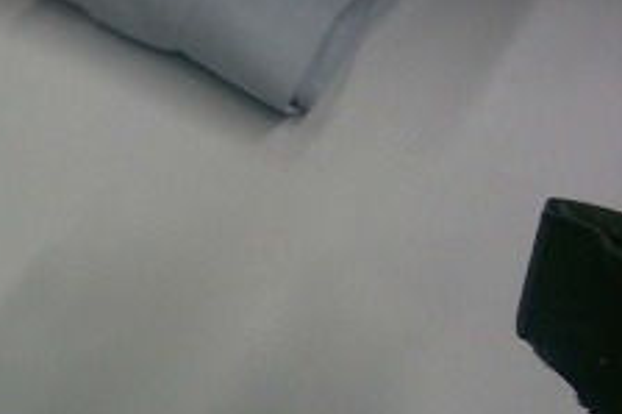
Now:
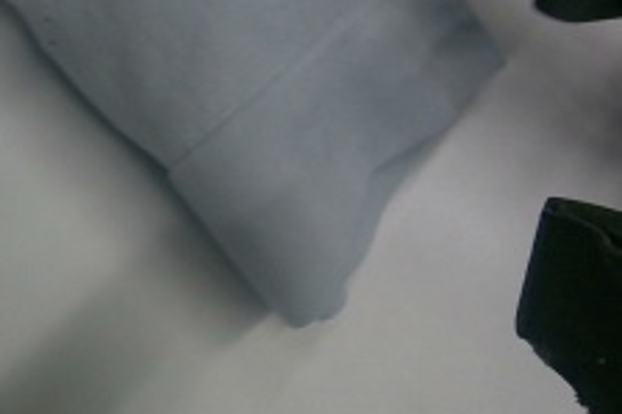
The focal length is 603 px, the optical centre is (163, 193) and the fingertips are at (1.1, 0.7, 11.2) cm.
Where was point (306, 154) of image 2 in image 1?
[266, 8]
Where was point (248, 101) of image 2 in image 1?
out of view
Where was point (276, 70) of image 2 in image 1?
out of view
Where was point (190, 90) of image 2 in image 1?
out of view
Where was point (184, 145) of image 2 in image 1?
[180, 24]
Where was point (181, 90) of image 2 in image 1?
out of view
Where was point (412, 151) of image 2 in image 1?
out of view
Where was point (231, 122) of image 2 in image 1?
out of view
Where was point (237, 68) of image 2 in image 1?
out of view
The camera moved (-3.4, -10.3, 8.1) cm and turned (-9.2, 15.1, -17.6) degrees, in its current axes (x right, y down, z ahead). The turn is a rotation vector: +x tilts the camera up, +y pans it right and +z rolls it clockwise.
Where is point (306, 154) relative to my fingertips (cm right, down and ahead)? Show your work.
Same point in image 1: (266, 8)
Lens distortion: small
With the camera's turn undone = (266, 8) rotated by (9.2, -15.1, 17.6) degrees = (178, -80)
Disparity in y = -80 - 154 = -234 px
Pixels from centre = -80 - 193 = -273 px
Depth = (focal length * move down - pixels from centre * move ahead) / disparity = (603 * (-10.3) - (-273) * 8.1) / (-234) = (-6210.9 - (-2211.3)) / (-234) = -3999.6 / (-234) = 17.1 cm
Right of the camera = (x - centre x) * depth / focal length = (306 - 163) * 17.1 / 603 = 4.1 cm
Down from the camera = (y - centre y) * depth / focal length = (154 - 193) * 17.1 / 603 = -1.1 cm
From the fingertips = (right, down, depth) - fingertips = (4.1, -1.1, 17.1) - (1.1, 0.7, 11.2) = (3.0, -1.8, 5.9) cm
Between the fingers? no
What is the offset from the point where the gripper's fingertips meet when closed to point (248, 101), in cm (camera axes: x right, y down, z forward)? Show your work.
Same point in image 1: out of view, so can't triangulate
Estimated depth ~ 15.2 cm
Right of the camera = (x - centre x) * depth / focal length = (248 - 163) * 15.2 / 603 = 2.1 cm
Down from the camera = (y - centre y) * depth / focal length = (101 - 193) * 15.2 / 603 = -2.3 cm
From the fingertips = (right, down, depth) - fingertips = (2.1, -2.3, 15.2) - (1.1, 0.7, 11.2) = (1.0, -3.0, 4.0) cm
Between the fingers? no
